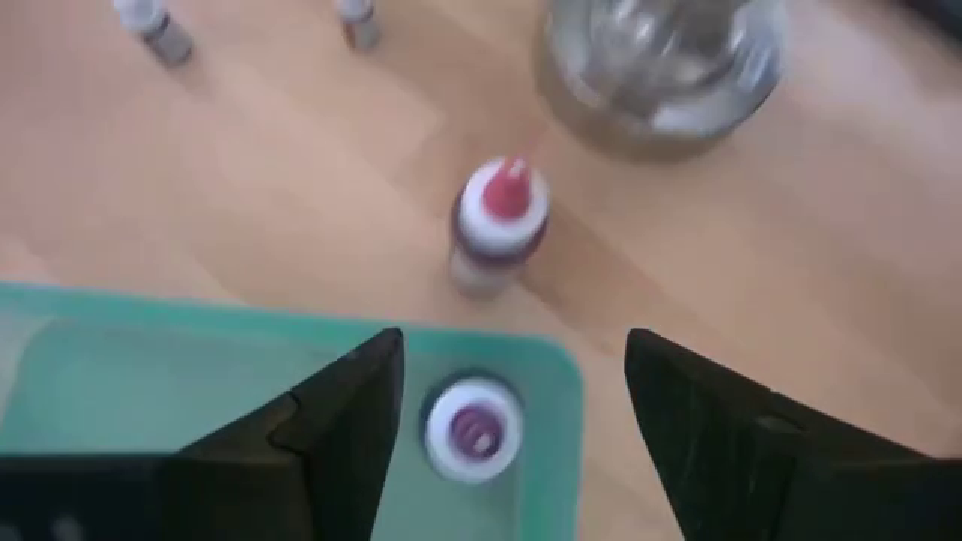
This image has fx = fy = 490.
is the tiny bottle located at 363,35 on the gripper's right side No
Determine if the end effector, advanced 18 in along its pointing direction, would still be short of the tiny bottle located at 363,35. No
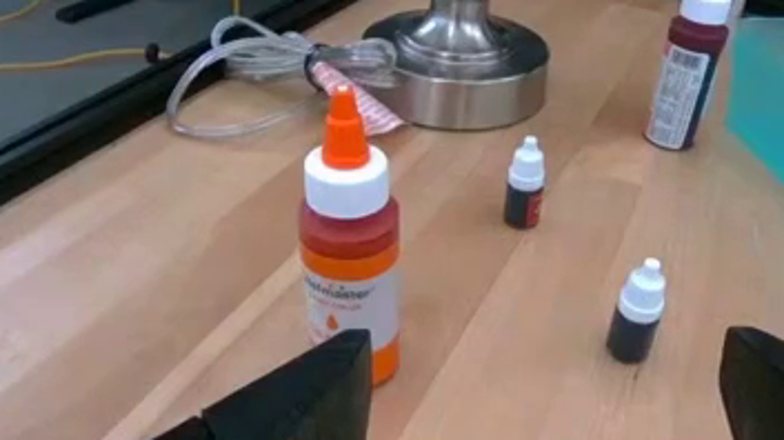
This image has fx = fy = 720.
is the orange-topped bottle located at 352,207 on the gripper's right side No
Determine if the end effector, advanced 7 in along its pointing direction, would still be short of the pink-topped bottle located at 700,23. Yes
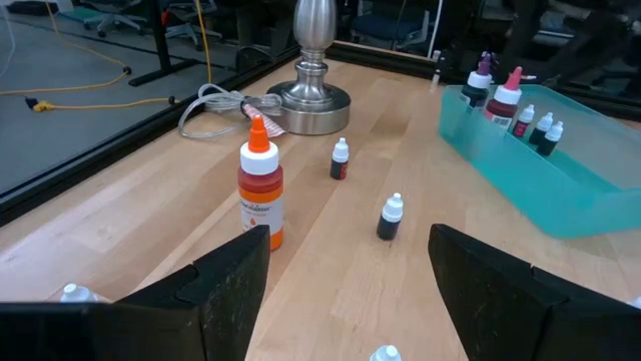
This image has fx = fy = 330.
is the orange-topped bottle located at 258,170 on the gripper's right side No
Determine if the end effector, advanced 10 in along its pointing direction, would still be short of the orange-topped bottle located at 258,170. No
